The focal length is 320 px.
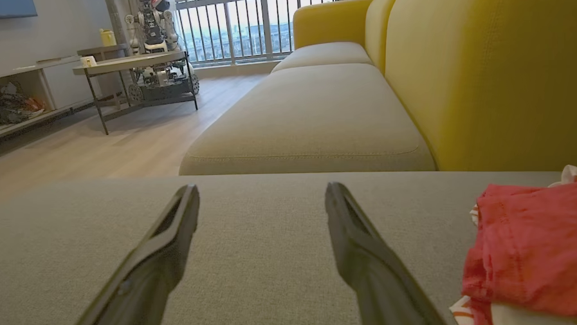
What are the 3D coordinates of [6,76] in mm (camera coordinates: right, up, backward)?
(-2005, 618, -2045)

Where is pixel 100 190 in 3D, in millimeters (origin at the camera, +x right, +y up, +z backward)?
(-316, -47, -507)

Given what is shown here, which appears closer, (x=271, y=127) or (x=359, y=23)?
(x=271, y=127)

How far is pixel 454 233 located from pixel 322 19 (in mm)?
2774

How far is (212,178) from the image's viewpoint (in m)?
0.515

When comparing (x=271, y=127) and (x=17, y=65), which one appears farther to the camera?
(x=17, y=65)

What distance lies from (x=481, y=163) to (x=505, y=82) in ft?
0.473

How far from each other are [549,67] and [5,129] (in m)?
2.715

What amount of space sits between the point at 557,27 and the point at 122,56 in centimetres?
333.9

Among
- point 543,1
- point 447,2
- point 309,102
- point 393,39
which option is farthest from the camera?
point 393,39

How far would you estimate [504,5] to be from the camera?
50.6 centimetres

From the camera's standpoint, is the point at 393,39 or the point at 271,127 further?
the point at 393,39

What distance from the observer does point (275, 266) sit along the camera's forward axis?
0.984ft

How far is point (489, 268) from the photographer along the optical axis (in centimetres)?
22.5

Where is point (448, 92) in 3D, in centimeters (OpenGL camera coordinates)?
(30.2, 13.3, -63.4)

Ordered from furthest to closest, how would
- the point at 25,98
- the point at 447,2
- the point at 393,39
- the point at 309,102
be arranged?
the point at 25,98
the point at 393,39
the point at 309,102
the point at 447,2

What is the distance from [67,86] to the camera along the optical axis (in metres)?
2.425

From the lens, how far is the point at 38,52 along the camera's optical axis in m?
2.484

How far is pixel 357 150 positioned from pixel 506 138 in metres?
0.252

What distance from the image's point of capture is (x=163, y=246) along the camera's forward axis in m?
0.080

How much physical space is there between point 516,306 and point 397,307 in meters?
0.207

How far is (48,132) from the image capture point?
2348 mm

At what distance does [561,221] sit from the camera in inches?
9.41
